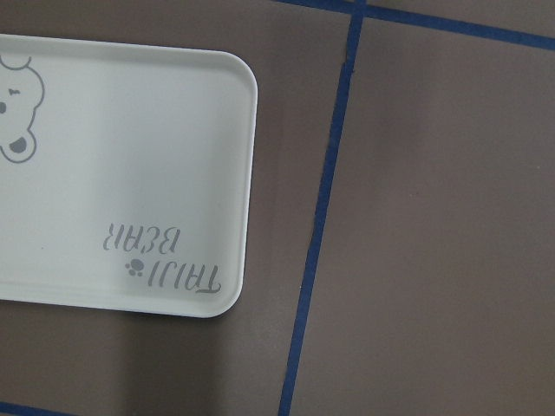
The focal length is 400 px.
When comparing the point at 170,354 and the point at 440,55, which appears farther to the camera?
the point at 170,354

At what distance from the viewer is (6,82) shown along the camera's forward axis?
341mm

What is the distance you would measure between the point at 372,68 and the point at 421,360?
260 millimetres

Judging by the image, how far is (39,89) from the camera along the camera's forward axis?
34.1 centimetres

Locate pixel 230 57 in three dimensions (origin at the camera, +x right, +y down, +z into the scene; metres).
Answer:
(-0.040, -0.124, 0.332)

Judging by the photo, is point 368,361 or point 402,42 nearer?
point 402,42

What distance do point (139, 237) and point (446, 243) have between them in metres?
0.27

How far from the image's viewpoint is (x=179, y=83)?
13.36 inches

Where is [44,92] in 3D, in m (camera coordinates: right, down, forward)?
(-0.200, -0.098, 0.341)

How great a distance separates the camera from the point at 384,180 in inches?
13.60

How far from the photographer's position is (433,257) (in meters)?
0.35

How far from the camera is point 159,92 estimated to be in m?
0.34

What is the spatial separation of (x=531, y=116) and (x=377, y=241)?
0.17 meters

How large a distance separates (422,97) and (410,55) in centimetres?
3.6

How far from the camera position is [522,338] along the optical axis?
0.35 meters

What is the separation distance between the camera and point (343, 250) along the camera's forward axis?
0.35 m

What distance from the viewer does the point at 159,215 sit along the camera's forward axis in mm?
349

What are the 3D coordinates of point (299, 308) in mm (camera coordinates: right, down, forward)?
(19, 91, 355)

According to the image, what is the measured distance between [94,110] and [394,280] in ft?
0.98

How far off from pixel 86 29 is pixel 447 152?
1.060 feet
